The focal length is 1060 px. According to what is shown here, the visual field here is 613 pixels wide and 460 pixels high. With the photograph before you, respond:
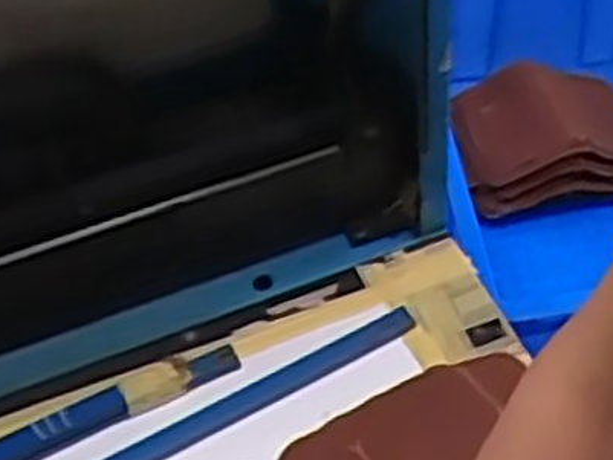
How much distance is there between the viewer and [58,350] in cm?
76.4

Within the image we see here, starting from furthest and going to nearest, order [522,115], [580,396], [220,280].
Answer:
1. [522,115]
2. [220,280]
3. [580,396]

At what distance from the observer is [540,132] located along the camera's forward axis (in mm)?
1104

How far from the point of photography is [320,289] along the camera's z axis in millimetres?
787

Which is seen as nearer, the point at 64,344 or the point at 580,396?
the point at 580,396

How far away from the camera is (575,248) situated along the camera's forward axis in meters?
1.09

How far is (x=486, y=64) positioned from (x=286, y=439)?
0.62 metres

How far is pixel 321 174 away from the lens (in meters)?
0.77

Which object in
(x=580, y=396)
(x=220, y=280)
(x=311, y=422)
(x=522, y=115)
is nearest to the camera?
(x=580, y=396)

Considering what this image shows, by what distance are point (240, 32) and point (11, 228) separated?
0.30 meters

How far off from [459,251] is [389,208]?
6.6 cm

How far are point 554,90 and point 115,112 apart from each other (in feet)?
1.75

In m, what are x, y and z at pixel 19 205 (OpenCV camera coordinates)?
(-0.191, -0.016, 0.726)

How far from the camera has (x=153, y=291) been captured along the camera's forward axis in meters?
0.79

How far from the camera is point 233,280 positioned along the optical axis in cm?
80.1

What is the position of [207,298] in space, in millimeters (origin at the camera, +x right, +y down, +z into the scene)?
(-73, 51, 789)

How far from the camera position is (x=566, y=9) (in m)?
1.17

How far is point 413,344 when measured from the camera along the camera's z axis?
29.27 inches

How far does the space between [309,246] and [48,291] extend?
7.72 inches

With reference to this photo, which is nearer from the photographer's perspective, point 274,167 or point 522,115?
point 274,167

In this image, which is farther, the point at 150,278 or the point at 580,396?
the point at 150,278

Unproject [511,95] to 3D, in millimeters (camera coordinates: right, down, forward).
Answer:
(222, -146, 1141)

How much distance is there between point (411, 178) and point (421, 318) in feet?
0.40
